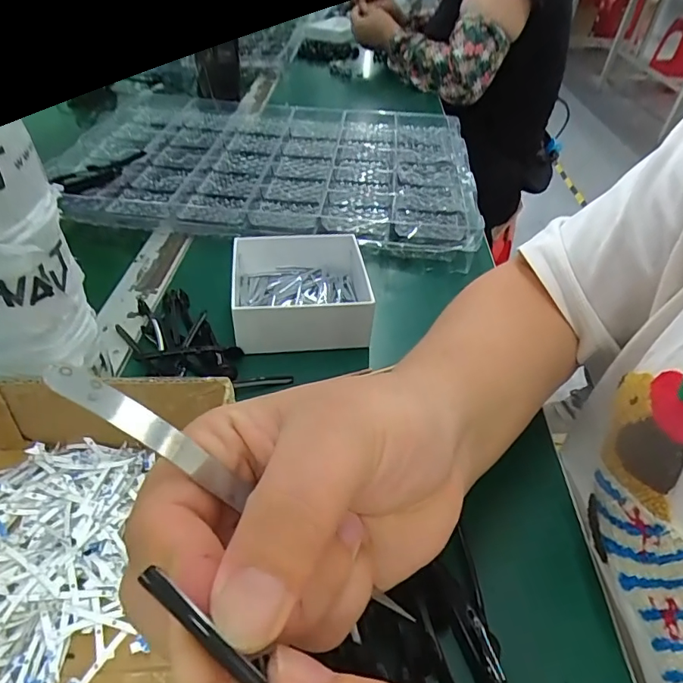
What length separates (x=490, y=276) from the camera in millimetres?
313

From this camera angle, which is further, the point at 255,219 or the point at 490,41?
the point at 490,41

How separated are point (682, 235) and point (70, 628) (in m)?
0.327

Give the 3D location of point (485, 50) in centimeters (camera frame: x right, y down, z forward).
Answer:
(25.1, -50.7, 85.1)

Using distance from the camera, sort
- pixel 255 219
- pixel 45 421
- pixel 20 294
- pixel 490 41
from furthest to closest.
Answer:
pixel 490 41 → pixel 255 219 → pixel 45 421 → pixel 20 294

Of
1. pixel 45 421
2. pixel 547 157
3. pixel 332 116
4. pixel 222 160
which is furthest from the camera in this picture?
pixel 547 157

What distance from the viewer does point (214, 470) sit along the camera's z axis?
13.1 centimetres

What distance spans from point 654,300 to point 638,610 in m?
0.145

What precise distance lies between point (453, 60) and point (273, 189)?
0.550 m

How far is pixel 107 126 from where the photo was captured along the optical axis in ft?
1.902

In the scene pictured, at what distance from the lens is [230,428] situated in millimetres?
144

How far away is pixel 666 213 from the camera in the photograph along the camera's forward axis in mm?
228

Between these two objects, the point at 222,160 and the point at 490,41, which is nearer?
the point at 222,160

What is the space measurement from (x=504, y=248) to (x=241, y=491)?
1295 mm

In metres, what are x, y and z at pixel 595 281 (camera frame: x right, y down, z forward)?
(0.137, -0.033, 0.264)

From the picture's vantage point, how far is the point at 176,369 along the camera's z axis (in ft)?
1.148

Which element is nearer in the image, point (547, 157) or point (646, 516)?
point (646, 516)

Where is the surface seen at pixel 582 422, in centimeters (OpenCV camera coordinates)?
(14.6, 4.9, 29.5)

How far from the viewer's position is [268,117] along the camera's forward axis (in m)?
0.667

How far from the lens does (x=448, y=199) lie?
0.518 meters

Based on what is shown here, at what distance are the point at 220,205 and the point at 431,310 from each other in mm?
237

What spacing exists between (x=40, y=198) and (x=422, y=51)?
838 millimetres

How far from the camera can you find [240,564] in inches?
3.89
